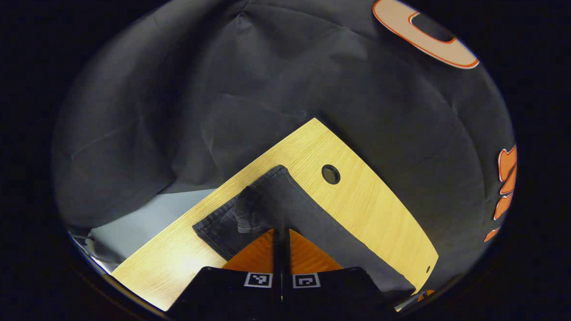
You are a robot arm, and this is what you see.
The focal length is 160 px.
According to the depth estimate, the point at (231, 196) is 25.2 centimeters from the camera.
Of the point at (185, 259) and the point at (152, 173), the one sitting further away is the point at (152, 173).
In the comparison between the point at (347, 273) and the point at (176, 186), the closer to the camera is the point at (347, 273).
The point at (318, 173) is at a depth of 34.7 centimeters.
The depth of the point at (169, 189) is 77.3 centimeters.
